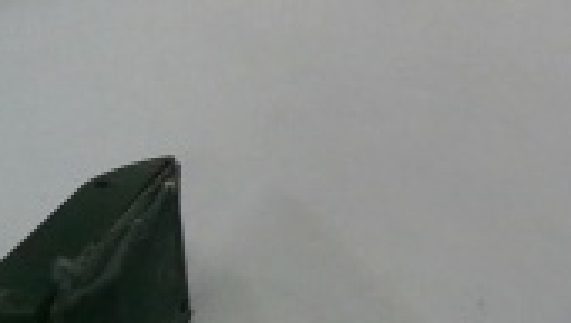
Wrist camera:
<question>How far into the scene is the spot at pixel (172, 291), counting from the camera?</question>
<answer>9.2cm</answer>
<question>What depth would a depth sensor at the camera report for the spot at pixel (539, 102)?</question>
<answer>11.6cm</answer>
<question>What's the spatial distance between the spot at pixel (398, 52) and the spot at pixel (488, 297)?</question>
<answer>4.5cm</answer>
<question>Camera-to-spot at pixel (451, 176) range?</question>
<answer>11.2cm</answer>
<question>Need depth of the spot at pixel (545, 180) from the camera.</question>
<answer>11.0cm</answer>
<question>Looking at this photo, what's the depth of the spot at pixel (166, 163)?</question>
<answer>9.2cm</answer>
